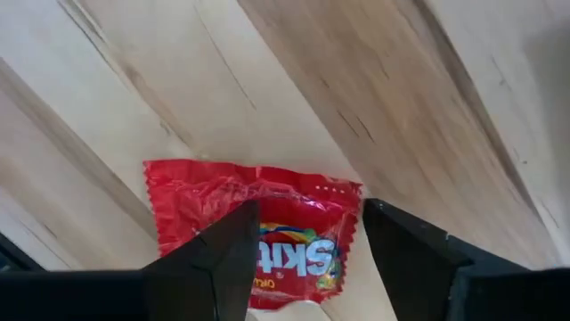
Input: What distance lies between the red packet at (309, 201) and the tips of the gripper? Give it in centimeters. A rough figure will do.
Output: 1 cm
